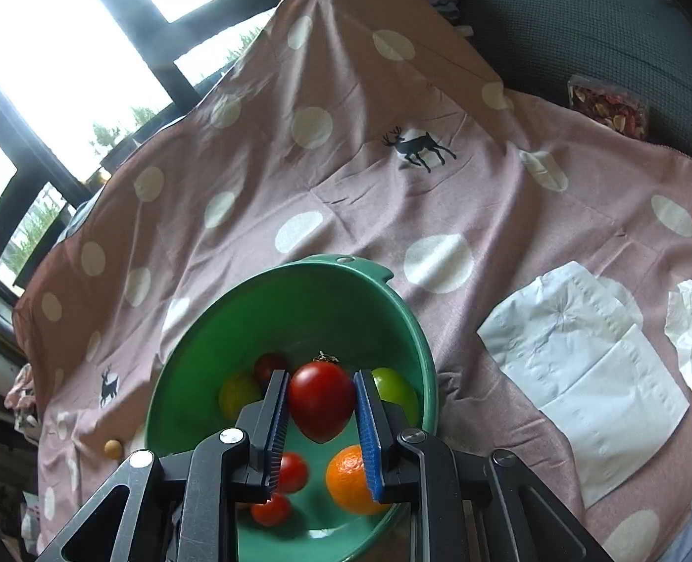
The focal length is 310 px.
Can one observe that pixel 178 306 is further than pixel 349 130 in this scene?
No

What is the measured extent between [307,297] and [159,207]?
41.3cm

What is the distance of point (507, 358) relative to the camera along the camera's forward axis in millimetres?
184

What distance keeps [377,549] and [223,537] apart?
14.6 centimetres

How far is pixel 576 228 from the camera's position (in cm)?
22.9

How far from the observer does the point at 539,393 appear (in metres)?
0.158

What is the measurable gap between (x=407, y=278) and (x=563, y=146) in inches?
12.28

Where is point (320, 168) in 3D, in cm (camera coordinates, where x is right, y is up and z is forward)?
(-3.6, 16.2, 42.0)

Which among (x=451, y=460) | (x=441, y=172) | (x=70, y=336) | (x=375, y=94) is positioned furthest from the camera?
(x=70, y=336)

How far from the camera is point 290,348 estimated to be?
247 mm

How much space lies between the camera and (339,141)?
412 millimetres

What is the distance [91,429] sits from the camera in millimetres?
267

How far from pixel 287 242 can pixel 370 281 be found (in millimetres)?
212

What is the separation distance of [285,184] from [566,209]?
37.3 centimetres

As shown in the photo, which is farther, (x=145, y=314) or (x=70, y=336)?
(x=70, y=336)

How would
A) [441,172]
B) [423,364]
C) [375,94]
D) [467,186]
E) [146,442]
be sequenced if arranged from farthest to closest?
[375,94], [441,172], [467,186], [146,442], [423,364]

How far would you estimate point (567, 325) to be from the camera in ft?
0.580

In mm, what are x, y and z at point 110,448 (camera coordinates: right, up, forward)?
(-290, -205, 251)

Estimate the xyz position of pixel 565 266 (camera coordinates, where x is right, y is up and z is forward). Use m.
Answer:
(0.180, 0.015, 0.203)

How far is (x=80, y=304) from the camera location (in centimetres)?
46.3

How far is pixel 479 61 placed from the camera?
36.0cm

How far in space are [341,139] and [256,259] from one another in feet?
0.696

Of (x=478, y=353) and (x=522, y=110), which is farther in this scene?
(x=522, y=110)
